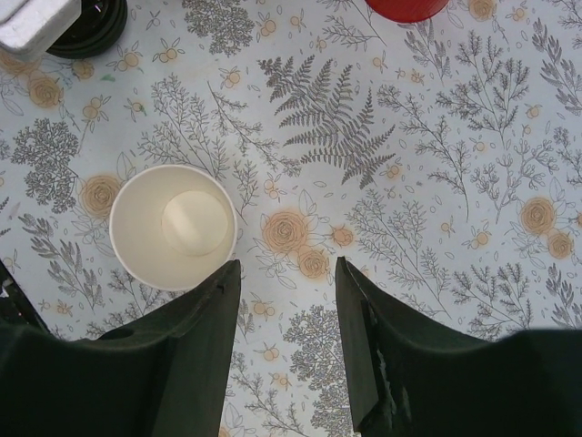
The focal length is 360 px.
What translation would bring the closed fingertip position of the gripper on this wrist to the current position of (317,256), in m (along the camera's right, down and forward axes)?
(0.027, 0.014, 0.200)

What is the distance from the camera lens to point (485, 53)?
0.358m

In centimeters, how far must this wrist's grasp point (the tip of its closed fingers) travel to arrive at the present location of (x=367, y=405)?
7.0

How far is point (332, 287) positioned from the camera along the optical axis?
0.352 m

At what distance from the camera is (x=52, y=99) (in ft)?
1.050

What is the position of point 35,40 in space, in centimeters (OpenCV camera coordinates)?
(-10.7, -7.6, 14.8)

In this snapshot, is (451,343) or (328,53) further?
(328,53)

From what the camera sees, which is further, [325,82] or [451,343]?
[325,82]

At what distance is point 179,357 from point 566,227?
43.7cm

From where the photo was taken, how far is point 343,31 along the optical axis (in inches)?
13.50

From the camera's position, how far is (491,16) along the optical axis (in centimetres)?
35.7

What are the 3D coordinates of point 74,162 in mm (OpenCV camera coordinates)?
(-199, -55, 324)

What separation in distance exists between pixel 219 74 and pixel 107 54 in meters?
0.102

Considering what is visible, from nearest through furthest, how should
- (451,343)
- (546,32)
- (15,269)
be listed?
(451,343) < (15,269) < (546,32)

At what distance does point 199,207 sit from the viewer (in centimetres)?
33.3

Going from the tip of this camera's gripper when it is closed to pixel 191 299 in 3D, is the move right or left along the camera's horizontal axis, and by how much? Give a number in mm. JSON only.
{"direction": "left", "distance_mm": 27}

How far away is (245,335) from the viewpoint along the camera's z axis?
0.346 metres

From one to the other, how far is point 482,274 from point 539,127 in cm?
16.3

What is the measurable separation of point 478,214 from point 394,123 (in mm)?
128

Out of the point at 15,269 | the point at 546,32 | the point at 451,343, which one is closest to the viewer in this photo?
the point at 451,343

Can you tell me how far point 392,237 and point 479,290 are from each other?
0.110 metres

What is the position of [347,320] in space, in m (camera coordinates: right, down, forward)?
(0.019, 0.033, 0.119)

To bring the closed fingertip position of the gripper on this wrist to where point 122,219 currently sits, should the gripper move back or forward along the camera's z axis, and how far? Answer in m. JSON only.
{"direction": "forward", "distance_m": 0.103}

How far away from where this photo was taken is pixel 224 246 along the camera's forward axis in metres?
0.322

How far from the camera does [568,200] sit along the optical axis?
14.67 inches

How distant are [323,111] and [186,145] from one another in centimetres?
13.3

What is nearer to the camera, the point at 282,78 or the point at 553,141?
the point at 282,78
